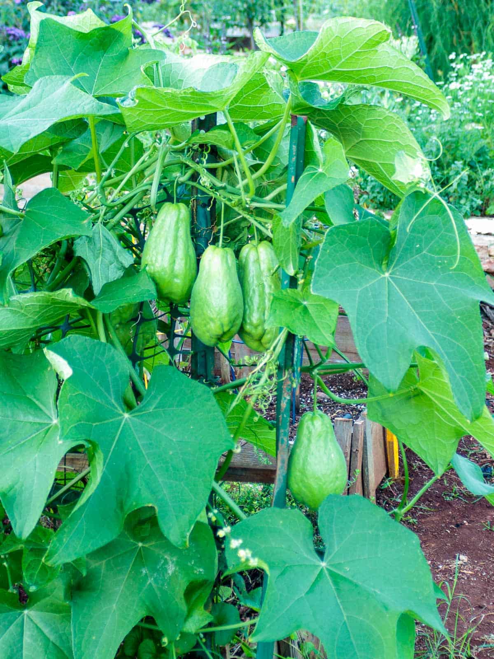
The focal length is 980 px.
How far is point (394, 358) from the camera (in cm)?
105.7
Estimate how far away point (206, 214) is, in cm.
127.4
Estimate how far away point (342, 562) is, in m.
1.130
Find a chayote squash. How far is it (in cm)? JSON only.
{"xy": [258, 292], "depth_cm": 118.1}
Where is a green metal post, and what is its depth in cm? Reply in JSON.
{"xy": [202, 241], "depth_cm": 127.3}
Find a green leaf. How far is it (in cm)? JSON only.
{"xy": [135, 447], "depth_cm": 108.8}
